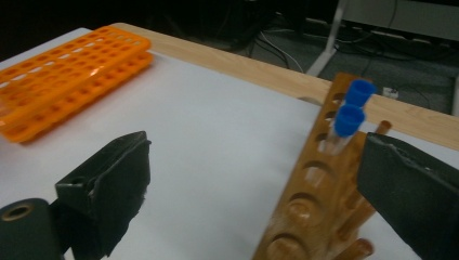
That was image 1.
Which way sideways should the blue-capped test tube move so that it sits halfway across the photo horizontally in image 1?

Left

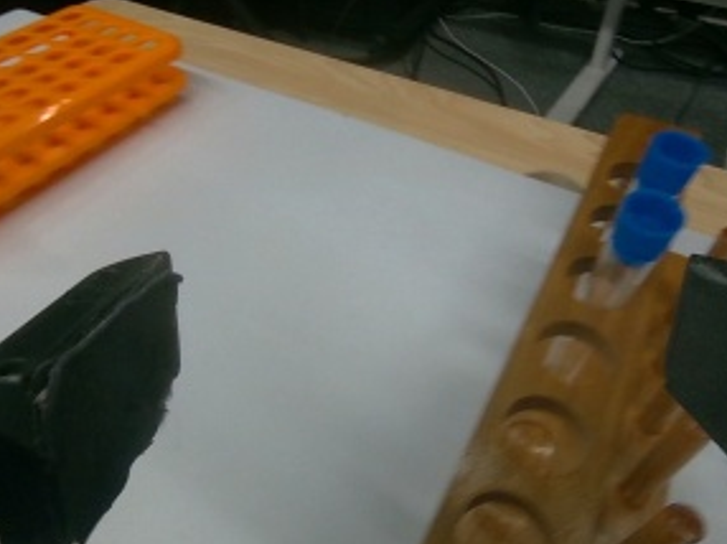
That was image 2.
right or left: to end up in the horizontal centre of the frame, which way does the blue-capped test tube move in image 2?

Left

